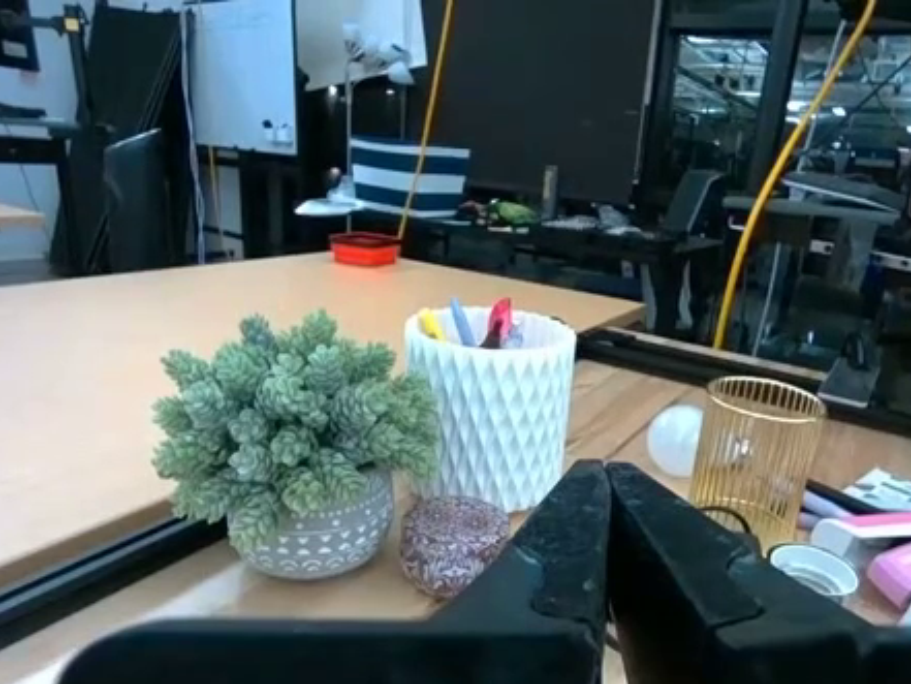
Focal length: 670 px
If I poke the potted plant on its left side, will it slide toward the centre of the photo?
Yes.
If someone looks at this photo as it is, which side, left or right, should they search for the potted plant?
Left.
